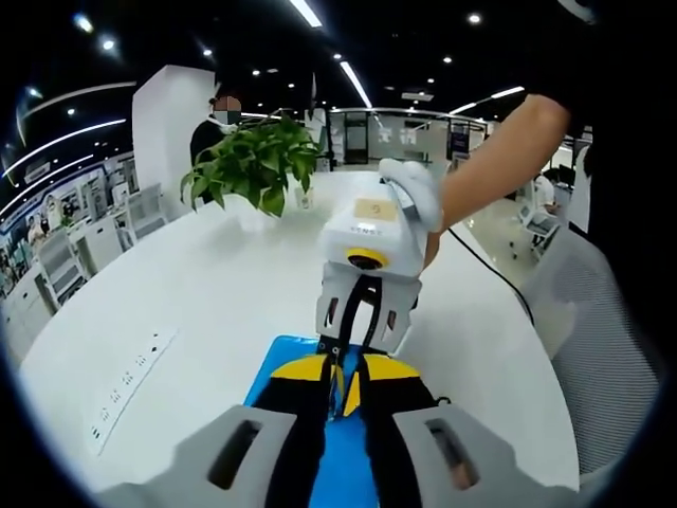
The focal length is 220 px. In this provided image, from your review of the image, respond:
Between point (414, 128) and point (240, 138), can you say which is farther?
point (414, 128)

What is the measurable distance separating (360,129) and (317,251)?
5970mm

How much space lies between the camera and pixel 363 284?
19.3 centimetres

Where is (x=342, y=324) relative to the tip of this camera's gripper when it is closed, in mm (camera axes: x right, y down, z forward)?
(-4, 0, 66)

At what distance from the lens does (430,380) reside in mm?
215

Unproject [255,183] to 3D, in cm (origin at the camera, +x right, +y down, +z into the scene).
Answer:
(-21.0, -17.1, 49.0)

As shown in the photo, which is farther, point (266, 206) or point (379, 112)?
point (379, 112)

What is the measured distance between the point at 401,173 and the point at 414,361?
219 millimetres

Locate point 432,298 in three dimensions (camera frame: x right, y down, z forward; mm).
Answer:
(148, 73, 344)

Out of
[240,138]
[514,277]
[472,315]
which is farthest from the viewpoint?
[514,277]

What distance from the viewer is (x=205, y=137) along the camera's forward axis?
1099mm

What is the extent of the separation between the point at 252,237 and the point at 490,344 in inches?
23.85

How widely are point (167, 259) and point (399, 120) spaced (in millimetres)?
6215

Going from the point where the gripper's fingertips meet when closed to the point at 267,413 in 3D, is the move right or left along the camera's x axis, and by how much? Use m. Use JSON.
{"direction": "left", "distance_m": 0.029}

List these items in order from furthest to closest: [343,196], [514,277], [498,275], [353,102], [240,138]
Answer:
[353,102], [514,277], [343,196], [240,138], [498,275]

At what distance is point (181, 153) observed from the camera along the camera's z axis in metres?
2.294

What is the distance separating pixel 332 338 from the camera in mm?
177

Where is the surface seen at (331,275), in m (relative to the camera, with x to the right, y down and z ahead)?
(-0.010, 0.018, 0.193)

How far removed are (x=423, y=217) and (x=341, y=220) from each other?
0.173ft

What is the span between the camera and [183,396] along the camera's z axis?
0.591ft

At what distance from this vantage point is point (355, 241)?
13.2cm

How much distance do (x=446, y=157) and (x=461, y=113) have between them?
1.504 m

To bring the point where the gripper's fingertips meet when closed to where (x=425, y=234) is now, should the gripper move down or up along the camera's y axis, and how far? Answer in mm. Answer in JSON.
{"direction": "up", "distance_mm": 73}

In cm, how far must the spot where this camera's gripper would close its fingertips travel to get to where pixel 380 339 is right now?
6.0

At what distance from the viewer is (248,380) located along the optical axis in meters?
0.220

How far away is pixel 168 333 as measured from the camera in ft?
0.877
